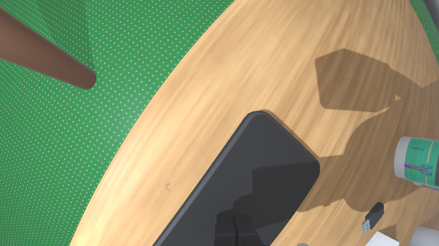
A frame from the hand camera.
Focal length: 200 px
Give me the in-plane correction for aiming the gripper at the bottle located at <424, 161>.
Right by 20.6 cm, then up by 2.9 cm
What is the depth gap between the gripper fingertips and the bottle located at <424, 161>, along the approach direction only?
Approximately 1.7 cm
